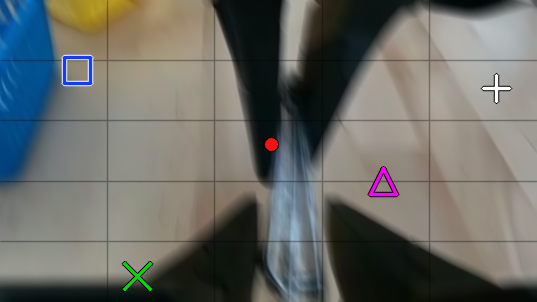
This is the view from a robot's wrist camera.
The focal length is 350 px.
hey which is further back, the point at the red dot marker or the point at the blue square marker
the point at the blue square marker

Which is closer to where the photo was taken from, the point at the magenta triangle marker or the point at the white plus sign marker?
the point at the magenta triangle marker

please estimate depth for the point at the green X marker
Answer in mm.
about 150 millimetres

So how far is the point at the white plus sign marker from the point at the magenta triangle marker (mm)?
about 136 millimetres

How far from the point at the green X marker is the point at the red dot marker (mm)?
about 89 millimetres

